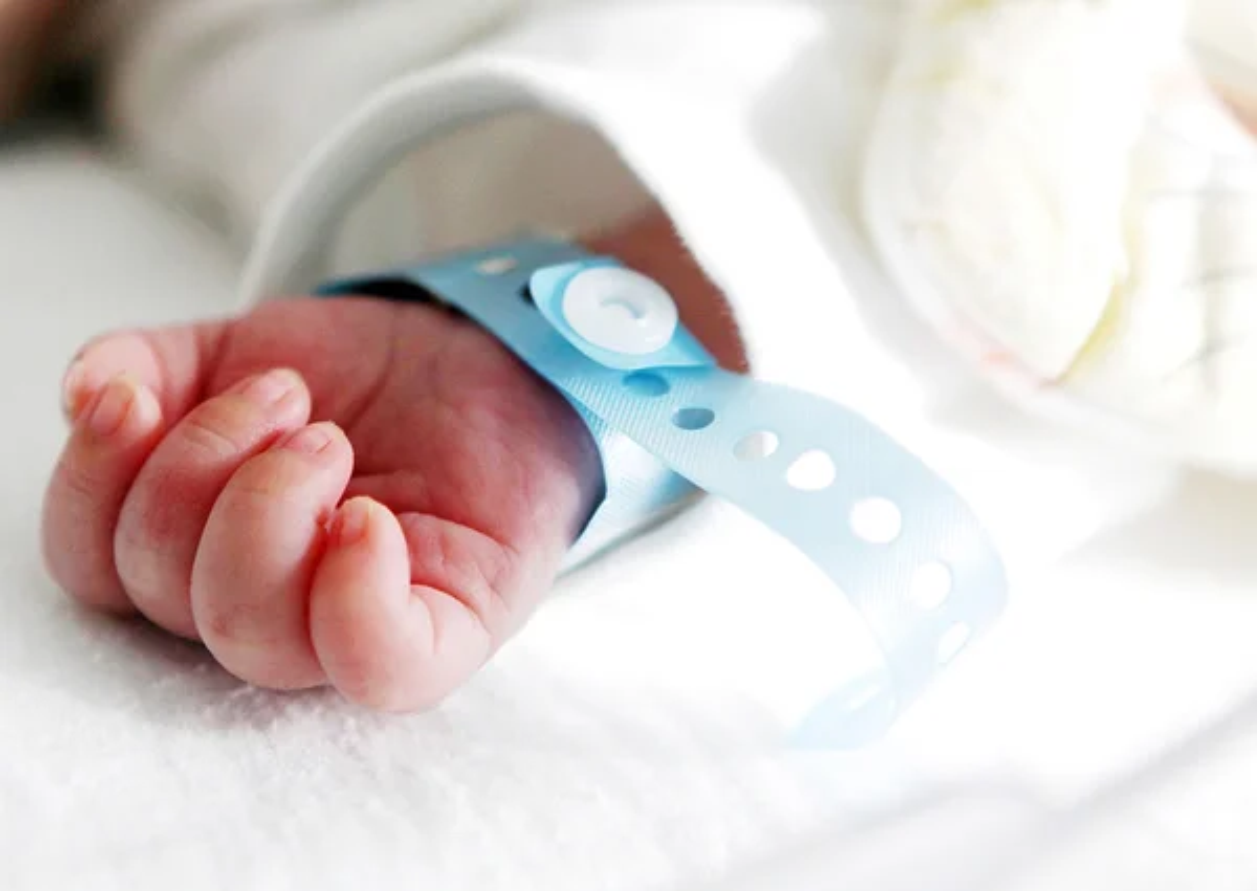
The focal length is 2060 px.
How far back from the lens is the blue hospital wristband?
Depth: 19.6 centimetres.

